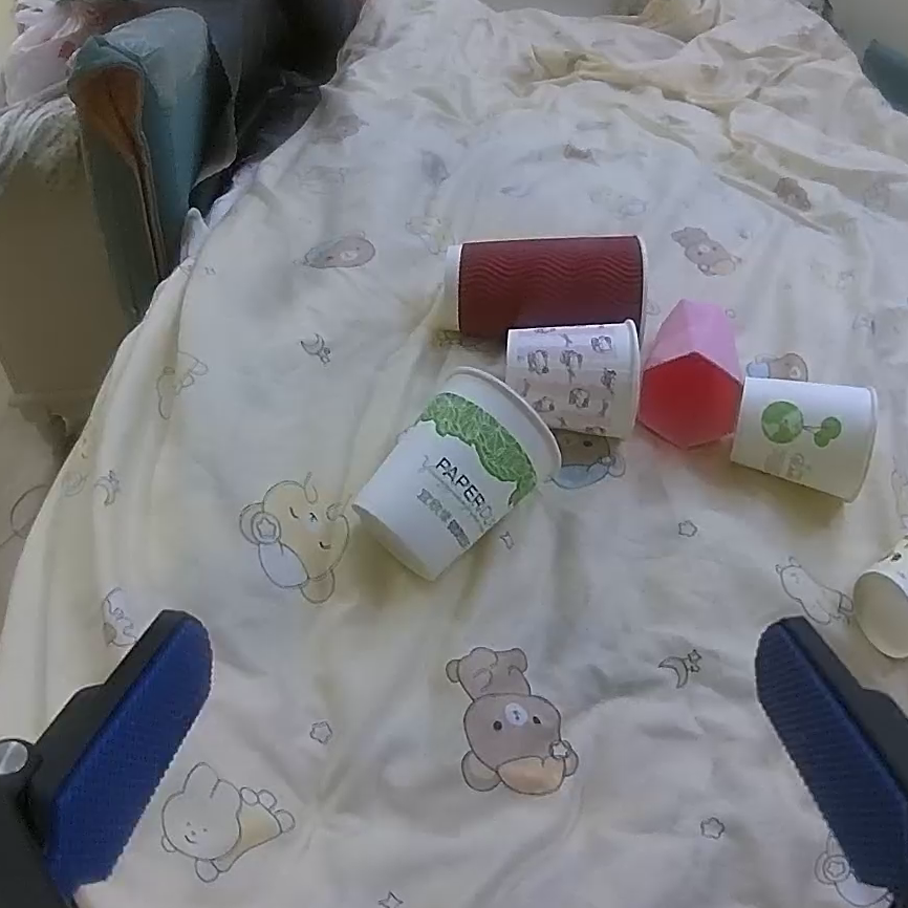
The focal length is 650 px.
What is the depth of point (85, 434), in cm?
30.3
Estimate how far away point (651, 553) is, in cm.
32.4
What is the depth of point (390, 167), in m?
0.55
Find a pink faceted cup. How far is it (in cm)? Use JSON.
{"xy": [690, 389], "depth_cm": 36.4}
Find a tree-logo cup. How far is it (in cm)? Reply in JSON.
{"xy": [805, 436], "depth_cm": 33.1}
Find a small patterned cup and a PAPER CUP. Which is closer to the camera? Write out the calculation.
Small patterned cup: at (575, 379), depth ≈ 34.4 cm
PAPER CUP: at (457, 476), depth ≈ 28.1 cm
Comparison: 28.1 < 34.4
Closer: PAPER CUP
